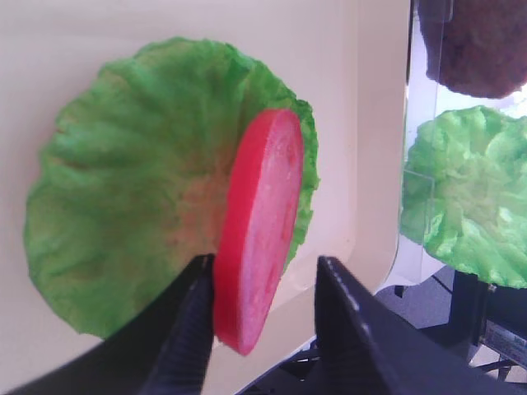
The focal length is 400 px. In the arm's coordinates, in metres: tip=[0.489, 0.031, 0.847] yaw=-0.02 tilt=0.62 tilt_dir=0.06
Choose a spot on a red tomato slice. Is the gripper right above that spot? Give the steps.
Red tomato slice: pixel (258, 246)
Spot straight below the gripper: (197, 220)
Offset right in the image ≈ -0.007 m, ignoring height (the point only appears right of the landing spot because of the viewpoint)
Offset up in the image ≈ 0.014 m, ignoring height (the point only appears below the landing spot because of the viewpoint)
Image right, in the arm's axes = (cos(yaw), sin(yaw)) = (cos(-0.02), sin(-0.02)) = (1.000, -0.020)
Image up, in the arm's axes = (-sin(yaw), cos(yaw)) = (0.020, 1.000)
Move = offset right · image right + offset up · image up = -0.007 · (1.000, -0.020) + 0.014 · (0.020, 1.000) = (-0.007, 0.014) m
Goal = tip + move = (0.489, 0.031) + (-0.007, 0.014) = (0.482, 0.045) m
Distance to move = √((-0.007)² + 0.014²) = 0.016 m
Lined up (within 0.02 m)? 0.016 < 0.02, so yes
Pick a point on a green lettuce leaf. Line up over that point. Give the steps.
Green lettuce leaf: pixel (123, 214)
Spot straight below the gripper: (197, 220)
Offset right in the image ≈ -0.027 m
Offset up in the image ≈ 0.010 m
Image right, in the arm's axes = (cos(yaw), sin(yaw)) = (cos(-0.02), sin(-0.02)) = (1.000, -0.020)
Image up, in the arm's axes = (-sin(yaw), cos(yaw)) = (0.020, 1.000)
Move = offset right · image right + offset up · image up = -0.027 · (1.000, -0.020) + 0.010 · (0.020, 1.000) = (-0.027, 0.011) m
Goal = tip + move = (0.489, 0.031) + (-0.027, 0.011) = (0.462, 0.042) m
Distance to move = √((-0.027)² + 0.011²) = 0.029 m
Lined up before moving (within 0.02 m)? 0.029 ≥ 0.02, so no
